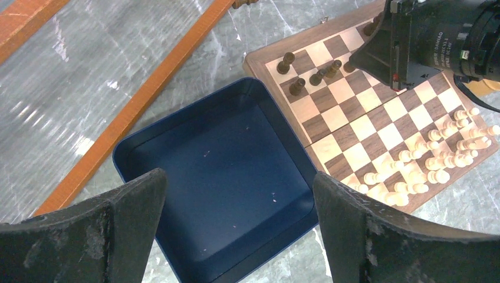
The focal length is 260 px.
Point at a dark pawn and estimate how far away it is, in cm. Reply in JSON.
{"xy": [289, 58], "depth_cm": 31.3}
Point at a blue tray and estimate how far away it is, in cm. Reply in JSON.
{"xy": [224, 145], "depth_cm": 33.3}
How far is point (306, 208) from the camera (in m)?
0.33
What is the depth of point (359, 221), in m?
0.09
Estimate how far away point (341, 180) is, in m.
0.33
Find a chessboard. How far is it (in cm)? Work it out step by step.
Pixel: (396, 141)
Endpoints: (318, 25), (440, 191)
Span in the image = sqrt((440 - 318)^2 + (191 - 25)^2) = 206 px
Physical span: about 28.9 cm
Depth = focal length * physical span / span in the image = 260 * 28.9 / 206 = 36.5 cm
